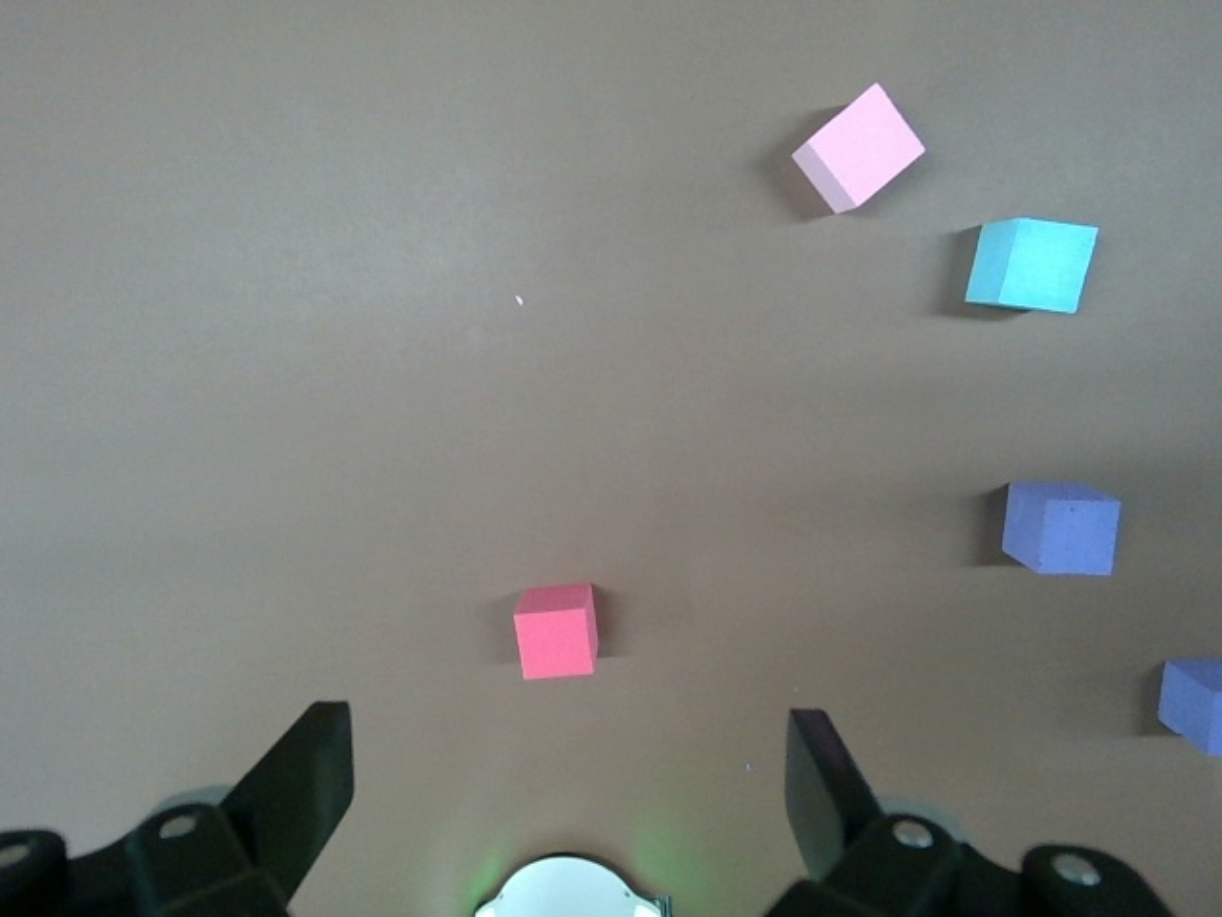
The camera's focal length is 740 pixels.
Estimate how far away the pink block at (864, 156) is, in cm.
52.3
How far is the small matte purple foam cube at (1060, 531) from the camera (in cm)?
61.7
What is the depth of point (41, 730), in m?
0.718
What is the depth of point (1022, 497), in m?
0.618
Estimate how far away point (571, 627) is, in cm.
61.5
